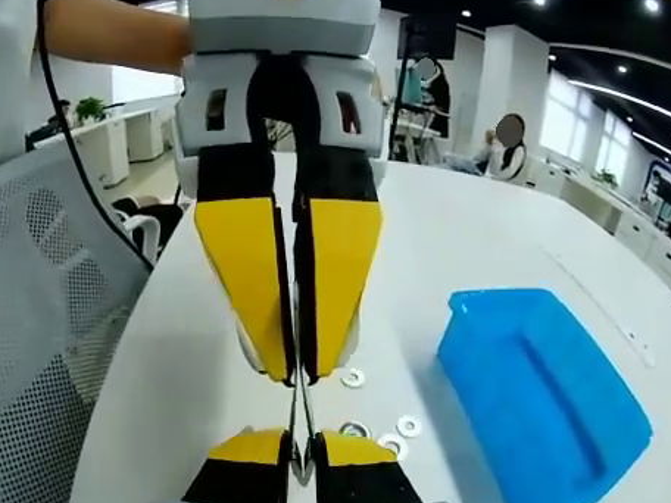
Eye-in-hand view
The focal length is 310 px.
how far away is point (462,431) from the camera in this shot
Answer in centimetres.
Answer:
16.3cm
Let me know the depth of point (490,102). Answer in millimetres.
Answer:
3705mm
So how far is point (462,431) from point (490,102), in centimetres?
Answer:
474.3cm
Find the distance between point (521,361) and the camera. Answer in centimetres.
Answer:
22.2cm
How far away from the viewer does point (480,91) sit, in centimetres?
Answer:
387.4cm
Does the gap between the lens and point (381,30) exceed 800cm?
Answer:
no
